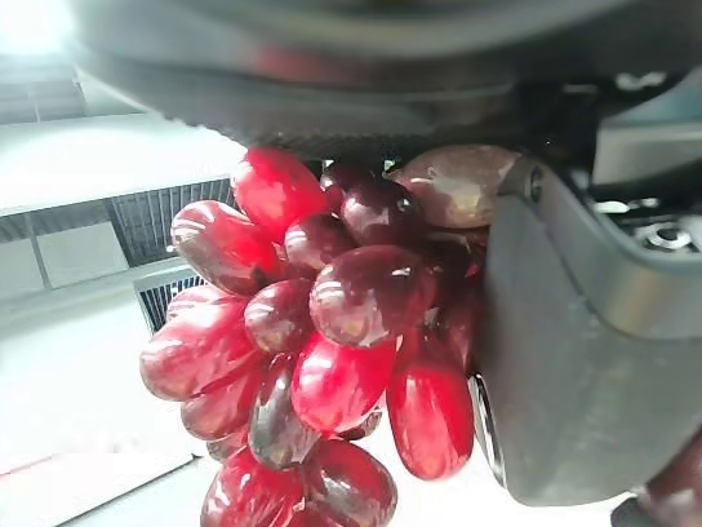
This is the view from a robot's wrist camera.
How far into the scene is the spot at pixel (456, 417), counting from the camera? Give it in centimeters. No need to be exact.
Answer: 8 cm
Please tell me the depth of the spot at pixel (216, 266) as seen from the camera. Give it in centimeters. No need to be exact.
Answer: 10 cm
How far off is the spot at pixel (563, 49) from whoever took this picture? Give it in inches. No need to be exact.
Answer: 2 in
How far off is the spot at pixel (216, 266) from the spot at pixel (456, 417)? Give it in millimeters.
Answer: 63 mm
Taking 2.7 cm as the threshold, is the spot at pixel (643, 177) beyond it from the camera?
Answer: yes
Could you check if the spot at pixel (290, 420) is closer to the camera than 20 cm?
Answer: yes
